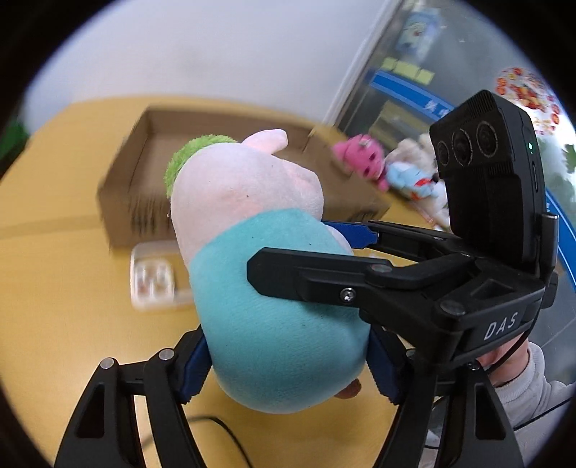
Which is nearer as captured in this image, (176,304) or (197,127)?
(176,304)

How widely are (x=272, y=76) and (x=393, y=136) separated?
2.021 feet

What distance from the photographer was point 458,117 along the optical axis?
7.3 cm

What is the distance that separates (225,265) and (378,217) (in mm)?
319

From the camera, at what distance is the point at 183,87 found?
65.8 centimetres

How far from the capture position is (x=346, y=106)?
97.9 centimetres

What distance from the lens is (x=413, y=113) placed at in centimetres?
73.2

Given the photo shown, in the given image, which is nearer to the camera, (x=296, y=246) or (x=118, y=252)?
(x=296, y=246)

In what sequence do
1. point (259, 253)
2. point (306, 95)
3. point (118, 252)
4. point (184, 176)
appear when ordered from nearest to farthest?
point (259, 253), point (184, 176), point (118, 252), point (306, 95)

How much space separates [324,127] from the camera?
0.980 metres

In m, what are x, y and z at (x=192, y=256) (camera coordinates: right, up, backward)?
(-0.045, -0.003, -0.098)

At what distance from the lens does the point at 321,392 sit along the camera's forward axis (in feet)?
0.268

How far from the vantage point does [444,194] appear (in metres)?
0.591

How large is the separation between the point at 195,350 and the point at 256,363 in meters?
0.025

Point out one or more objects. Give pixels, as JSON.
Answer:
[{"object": "yellow wooden desk", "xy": [53, 273]}]

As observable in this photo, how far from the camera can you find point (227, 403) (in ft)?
0.531

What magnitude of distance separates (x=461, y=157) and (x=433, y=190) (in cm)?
64.2

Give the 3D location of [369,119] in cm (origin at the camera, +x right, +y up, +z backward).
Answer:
(41.1, 65.9, -94.4)
